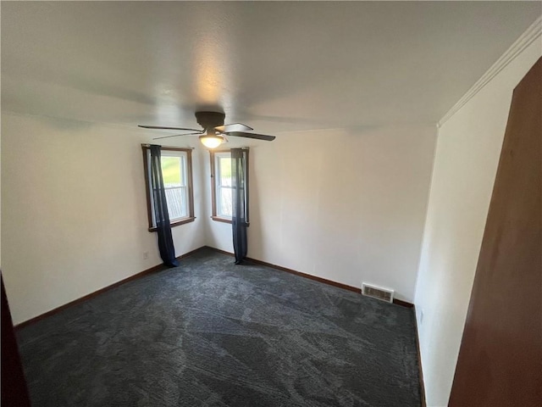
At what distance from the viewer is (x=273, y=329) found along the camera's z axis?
245cm

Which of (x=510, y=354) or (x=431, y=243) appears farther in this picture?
(x=431, y=243)

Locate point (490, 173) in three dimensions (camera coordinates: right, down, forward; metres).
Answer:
(0.96, -0.13, 1.00)

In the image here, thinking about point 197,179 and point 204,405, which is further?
point 197,179

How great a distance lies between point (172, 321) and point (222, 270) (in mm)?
1273

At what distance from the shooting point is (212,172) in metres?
4.22

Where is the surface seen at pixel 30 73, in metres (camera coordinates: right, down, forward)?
(-1.27, -0.69, 1.22)

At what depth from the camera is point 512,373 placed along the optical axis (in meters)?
0.63

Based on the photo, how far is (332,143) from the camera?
9.95 feet

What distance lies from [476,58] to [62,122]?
356 centimetres

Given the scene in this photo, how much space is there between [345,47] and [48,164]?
3.13m

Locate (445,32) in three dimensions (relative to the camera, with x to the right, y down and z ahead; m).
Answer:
(0.59, -0.58, 0.79)

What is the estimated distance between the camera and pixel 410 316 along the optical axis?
8.75 feet

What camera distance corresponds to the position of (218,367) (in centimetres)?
197

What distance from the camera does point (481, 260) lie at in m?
0.94

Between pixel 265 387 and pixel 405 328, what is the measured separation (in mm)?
1630

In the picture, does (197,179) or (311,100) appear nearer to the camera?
(311,100)

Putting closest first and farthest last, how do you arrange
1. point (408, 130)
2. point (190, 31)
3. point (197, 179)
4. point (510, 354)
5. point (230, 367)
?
point (510, 354), point (190, 31), point (230, 367), point (408, 130), point (197, 179)

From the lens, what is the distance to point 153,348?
2.17 m

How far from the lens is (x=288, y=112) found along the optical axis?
2006mm

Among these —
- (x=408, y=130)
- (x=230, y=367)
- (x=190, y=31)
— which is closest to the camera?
(x=190, y=31)

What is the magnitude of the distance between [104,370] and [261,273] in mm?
2148

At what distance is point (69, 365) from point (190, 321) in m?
1.02
